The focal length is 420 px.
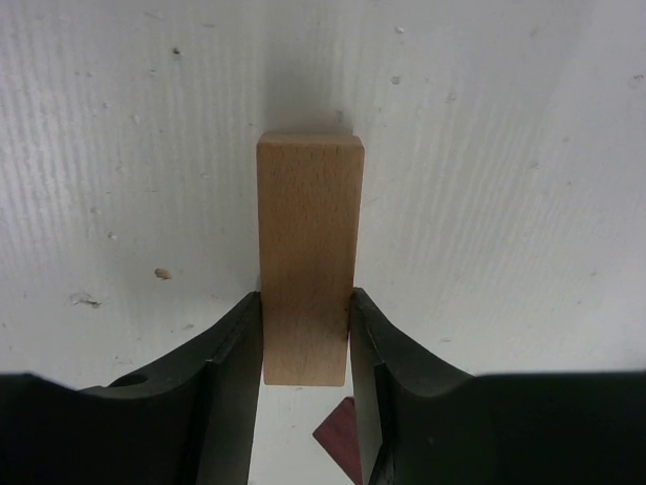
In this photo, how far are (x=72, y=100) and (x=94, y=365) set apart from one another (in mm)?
97

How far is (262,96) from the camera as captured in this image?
11.9 centimetres

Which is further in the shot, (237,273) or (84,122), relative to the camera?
(237,273)

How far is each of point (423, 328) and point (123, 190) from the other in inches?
4.96

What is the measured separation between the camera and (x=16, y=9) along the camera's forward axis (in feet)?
0.325

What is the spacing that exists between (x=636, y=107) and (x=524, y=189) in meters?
0.045

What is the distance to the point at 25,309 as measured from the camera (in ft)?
0.450

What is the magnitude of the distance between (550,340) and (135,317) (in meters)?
0.182

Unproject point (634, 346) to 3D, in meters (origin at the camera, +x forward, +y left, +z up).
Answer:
(0.210, -0.160, -0.054)

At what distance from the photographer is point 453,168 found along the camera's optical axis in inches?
5.56

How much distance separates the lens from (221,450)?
84mm

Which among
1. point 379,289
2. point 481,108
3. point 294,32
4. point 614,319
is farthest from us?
point 614,319

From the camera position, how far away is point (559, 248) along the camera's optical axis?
168 mm

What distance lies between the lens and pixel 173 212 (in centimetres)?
13.1

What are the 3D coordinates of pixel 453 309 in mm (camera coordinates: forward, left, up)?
(174, -55, -28)

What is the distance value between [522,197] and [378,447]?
0.373 ft

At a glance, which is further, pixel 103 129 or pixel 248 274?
pixel 248 274

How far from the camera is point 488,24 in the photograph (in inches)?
4.74

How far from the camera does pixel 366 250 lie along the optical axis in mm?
151

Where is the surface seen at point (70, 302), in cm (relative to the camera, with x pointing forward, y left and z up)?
(13.9, 8.6, -2.1)

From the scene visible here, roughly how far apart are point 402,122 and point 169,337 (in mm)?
112

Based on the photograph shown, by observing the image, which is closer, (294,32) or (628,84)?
(294,32)

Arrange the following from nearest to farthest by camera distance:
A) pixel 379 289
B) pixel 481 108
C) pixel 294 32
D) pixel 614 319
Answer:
pixel 294 32 → pixel 481 108 → pixel 379 289 → pixel 614 319
